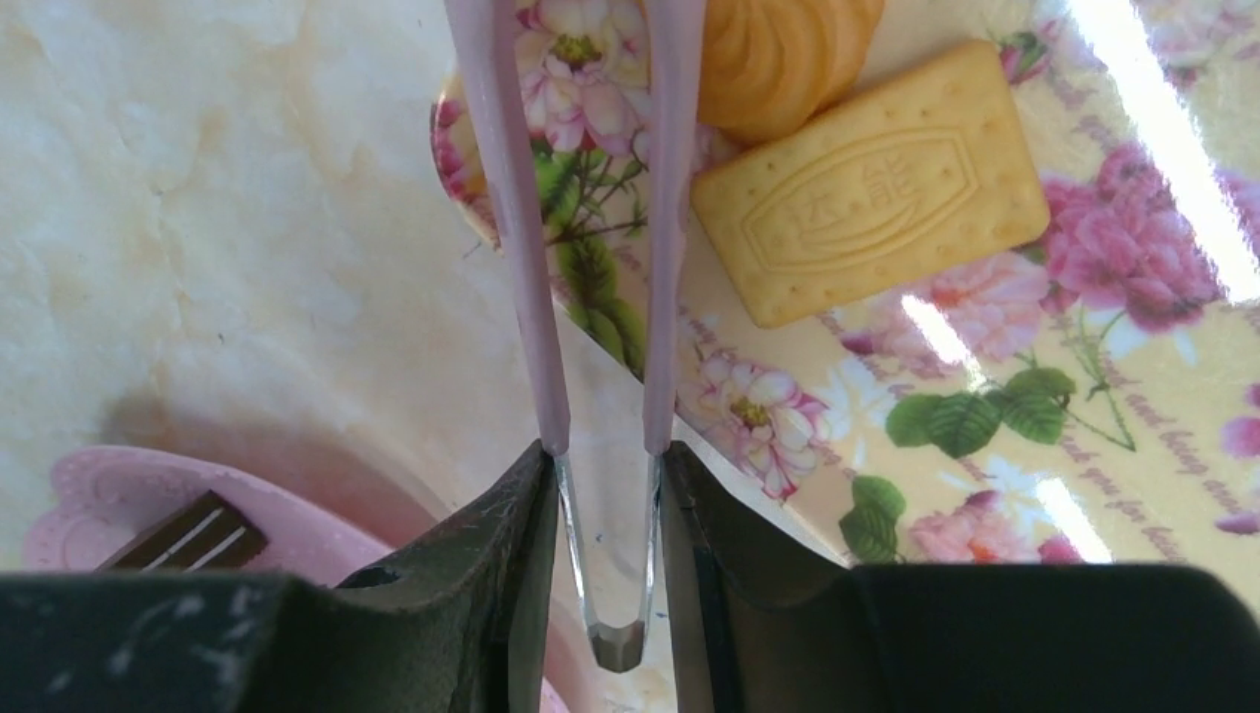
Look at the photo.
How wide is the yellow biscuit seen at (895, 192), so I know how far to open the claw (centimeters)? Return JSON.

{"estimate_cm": 3.5}

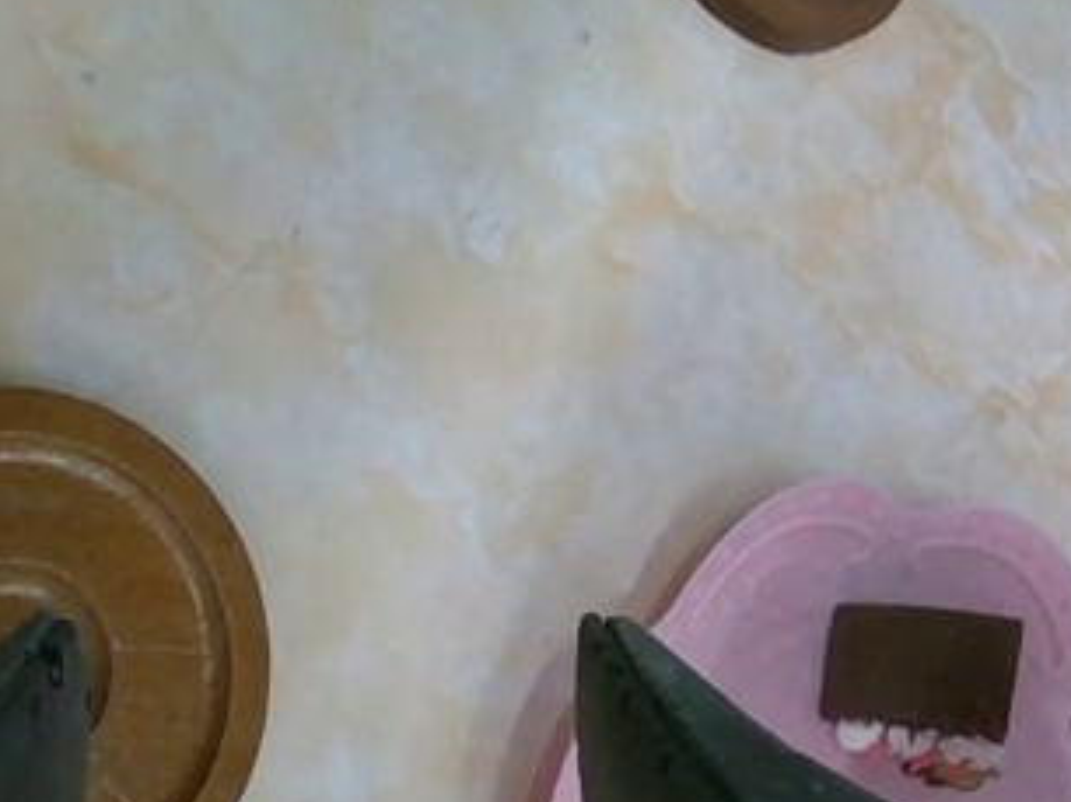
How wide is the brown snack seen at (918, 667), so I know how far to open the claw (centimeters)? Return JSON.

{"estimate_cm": 3.2}

